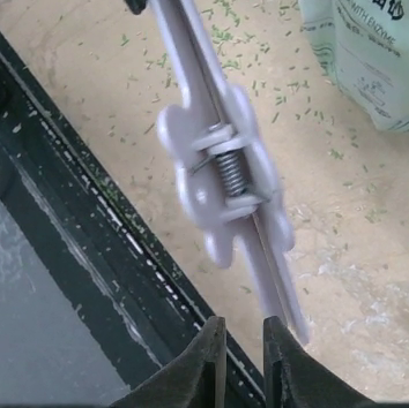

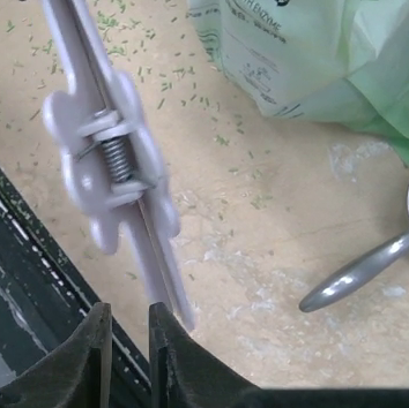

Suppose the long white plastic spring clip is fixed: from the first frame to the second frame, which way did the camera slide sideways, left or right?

right

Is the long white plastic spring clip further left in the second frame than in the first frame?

yes

